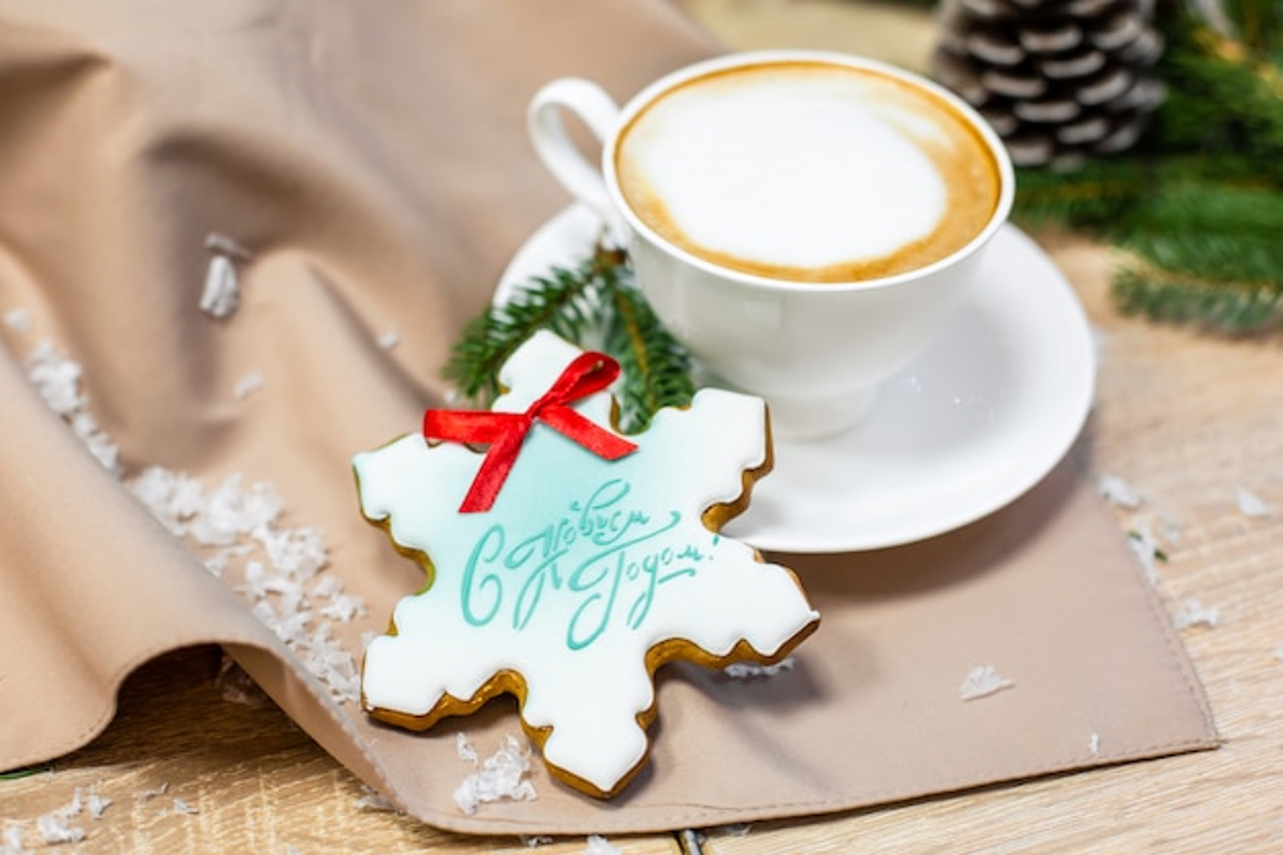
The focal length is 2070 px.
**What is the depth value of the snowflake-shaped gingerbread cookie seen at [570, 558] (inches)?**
Around 17.7 inches

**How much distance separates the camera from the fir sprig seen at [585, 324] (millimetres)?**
Around 524 millimetres

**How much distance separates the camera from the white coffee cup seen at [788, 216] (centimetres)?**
Around 47.5 centimetres

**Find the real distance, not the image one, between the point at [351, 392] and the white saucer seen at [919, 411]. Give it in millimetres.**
Around 142 millimetres

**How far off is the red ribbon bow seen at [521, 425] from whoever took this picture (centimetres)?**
Around 46.4 centimetres

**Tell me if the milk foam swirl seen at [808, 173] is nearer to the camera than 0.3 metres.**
No

